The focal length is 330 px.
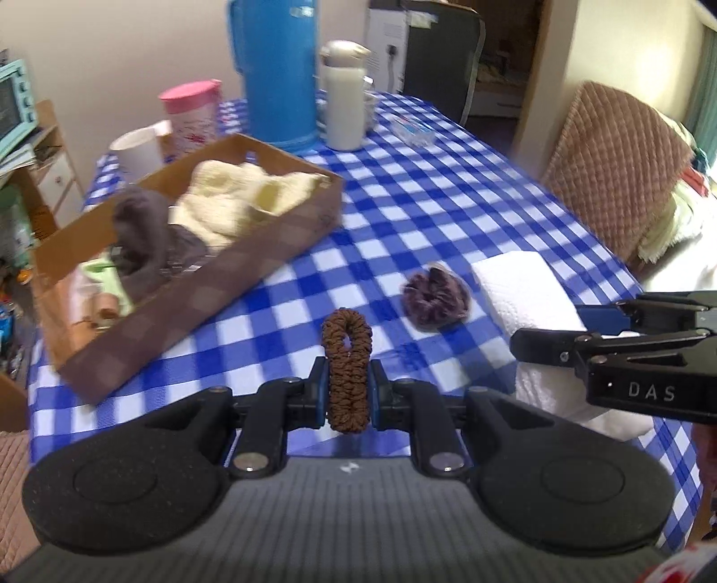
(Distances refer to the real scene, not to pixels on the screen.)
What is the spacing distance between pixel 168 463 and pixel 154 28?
1.277 metres

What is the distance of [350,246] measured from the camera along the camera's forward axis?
0.368 meters

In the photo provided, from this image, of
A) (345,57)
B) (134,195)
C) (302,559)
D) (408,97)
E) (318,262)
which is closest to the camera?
(302,559)

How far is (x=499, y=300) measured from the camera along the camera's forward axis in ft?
0.602

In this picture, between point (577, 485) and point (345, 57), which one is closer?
point (577, 485)

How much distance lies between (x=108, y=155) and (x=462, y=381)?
2.666ft

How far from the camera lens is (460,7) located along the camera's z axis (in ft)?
2.515

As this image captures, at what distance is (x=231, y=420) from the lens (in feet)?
0.287

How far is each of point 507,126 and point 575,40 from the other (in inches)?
70.01

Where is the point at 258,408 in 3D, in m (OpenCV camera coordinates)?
(-0.025, 0.034, 0.085)

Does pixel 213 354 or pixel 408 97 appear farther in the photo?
pixel 408 97

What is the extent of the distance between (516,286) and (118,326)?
0.281m

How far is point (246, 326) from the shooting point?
0.293 metres

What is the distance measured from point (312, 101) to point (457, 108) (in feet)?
2.470

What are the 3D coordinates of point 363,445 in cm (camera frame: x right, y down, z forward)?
(1.1, 11.8, 22.4)

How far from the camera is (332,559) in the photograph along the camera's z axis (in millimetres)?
37

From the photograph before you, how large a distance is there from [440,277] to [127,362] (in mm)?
287

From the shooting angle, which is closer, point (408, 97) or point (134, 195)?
point (134, 195)

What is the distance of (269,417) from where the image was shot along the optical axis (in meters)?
0.080

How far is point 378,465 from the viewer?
0.061m

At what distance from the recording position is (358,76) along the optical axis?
0.444 m

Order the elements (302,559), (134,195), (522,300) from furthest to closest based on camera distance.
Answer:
(134,195) > (522,300) > (302,559)

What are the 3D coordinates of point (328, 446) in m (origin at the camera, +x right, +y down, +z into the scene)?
(-0.014, 0.118, 0.223)
